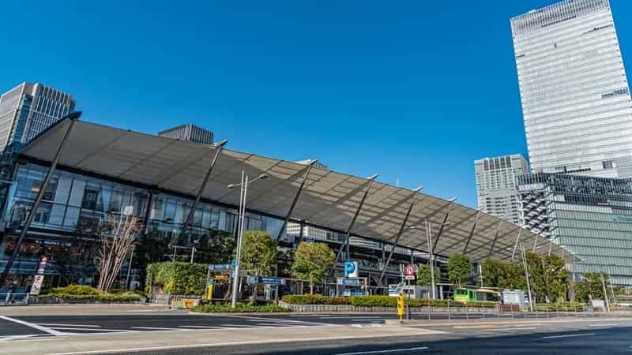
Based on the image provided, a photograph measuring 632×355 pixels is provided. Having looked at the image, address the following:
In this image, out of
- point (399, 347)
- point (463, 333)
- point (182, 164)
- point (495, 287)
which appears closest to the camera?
point (399, 347)

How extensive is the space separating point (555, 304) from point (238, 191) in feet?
173

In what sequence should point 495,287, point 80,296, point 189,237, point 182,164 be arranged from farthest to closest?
point 495,287 → point 189,237 → point 182,164 → point 80,296

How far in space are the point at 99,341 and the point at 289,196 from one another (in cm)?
3940

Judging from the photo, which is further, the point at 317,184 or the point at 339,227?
the point at 339,227

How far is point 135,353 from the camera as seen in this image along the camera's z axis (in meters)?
8.34

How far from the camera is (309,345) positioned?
10.3m

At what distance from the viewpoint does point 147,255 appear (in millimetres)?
40906

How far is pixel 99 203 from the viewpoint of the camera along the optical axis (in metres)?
42.8

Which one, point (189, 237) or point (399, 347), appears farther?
point (189, 237)

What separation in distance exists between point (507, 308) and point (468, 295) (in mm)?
4737

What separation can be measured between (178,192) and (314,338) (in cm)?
4075

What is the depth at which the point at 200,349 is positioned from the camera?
359 inches

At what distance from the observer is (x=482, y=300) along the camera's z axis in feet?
159

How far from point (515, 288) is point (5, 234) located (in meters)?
68.8

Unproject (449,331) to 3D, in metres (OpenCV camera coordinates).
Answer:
(5.90, 6.84, 16.22)

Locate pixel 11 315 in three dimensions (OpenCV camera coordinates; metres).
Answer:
(-14.92, 6.75, 17.94)

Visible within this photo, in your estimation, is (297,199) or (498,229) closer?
(297,199)

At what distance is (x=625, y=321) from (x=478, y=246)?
4369cm

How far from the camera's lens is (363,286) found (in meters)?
45.0

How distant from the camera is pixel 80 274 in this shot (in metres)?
37.5

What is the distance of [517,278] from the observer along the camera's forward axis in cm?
6044

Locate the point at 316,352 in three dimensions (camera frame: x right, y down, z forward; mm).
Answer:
(10, 4312, 9023)
